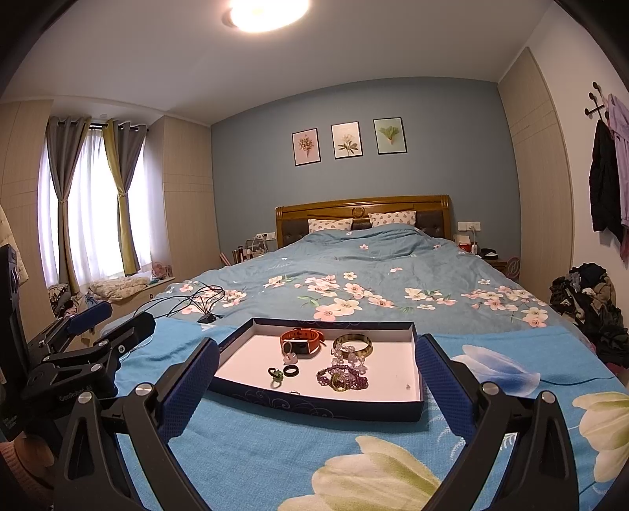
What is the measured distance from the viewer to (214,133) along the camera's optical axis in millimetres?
2678

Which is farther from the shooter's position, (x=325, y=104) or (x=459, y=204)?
(x=325, y=104)

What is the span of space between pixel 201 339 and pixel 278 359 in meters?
0.182

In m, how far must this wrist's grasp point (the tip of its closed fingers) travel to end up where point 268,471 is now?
0.157

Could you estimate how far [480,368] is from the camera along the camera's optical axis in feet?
0.846

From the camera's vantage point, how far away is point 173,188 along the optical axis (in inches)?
88.48

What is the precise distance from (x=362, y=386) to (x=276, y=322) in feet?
0.710

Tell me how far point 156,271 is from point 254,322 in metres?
2.479

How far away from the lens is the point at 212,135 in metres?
2.696

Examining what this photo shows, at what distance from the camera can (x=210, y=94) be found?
188.0 centimetres

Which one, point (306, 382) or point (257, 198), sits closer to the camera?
point (306, 382)

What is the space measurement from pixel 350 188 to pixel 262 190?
1024 millimetres

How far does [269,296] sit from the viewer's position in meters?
0.800

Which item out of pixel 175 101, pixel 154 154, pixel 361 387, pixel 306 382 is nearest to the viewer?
pixel 361 387

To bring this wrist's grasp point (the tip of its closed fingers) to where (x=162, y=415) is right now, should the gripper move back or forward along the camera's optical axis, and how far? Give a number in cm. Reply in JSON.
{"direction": "back", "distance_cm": 7.3}

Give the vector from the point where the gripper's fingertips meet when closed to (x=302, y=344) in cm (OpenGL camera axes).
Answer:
(-2.1, -7.5, -23.3)

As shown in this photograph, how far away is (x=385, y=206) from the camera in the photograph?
2.173 m

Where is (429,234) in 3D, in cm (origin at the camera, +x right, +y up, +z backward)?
(103.9, 34.9, -203.1)

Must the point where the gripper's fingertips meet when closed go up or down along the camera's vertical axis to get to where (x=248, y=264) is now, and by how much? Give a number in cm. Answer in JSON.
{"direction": "up", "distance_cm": 8.7}

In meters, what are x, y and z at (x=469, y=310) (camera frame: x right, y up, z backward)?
(0.463, -0.114, -0.617)

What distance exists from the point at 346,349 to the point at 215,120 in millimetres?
3379

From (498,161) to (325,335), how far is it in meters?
2.581

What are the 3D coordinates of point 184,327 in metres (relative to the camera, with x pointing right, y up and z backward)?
(-0.304, -0.127, -0.488)

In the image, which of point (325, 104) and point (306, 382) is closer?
point (306, 382)

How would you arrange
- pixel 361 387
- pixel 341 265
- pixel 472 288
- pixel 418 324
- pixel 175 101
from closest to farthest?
pixel 361 387 → pixel 418 324 → pixel 472 288 → pixel 341 265 → pixel 175 101

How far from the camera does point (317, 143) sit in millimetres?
2315

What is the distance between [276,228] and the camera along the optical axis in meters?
2.621
